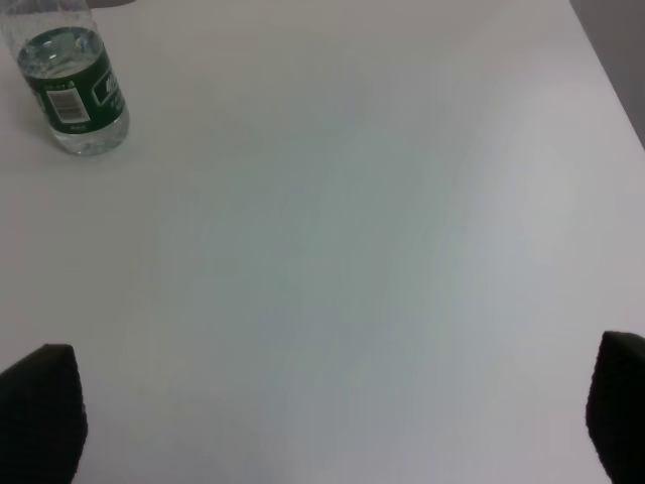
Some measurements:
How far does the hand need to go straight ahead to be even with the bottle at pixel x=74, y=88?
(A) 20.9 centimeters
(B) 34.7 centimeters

B

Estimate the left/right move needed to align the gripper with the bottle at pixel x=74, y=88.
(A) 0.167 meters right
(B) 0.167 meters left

B

